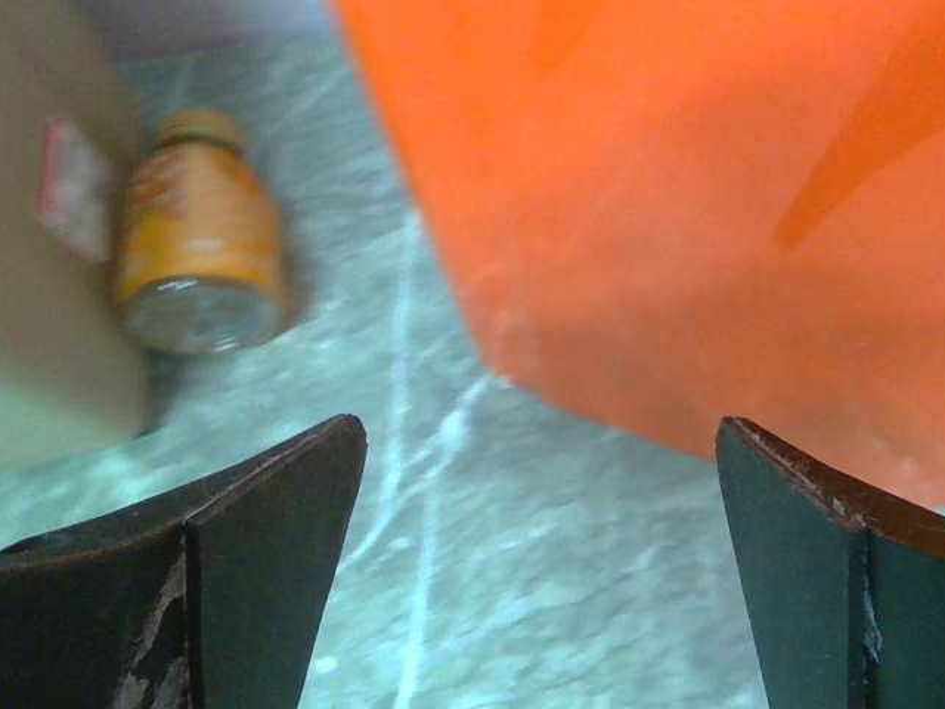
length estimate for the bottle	12 centimetres
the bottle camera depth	26 centimetres
